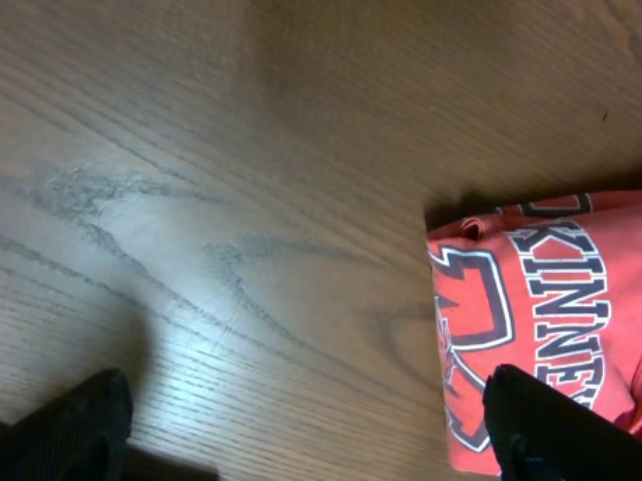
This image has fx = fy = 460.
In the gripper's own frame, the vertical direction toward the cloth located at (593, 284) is down.
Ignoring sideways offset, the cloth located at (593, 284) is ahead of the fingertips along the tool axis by 0.135m.
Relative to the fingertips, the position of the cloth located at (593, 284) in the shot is higher.
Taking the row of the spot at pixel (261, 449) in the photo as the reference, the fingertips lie above it.
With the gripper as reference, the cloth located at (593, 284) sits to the right.
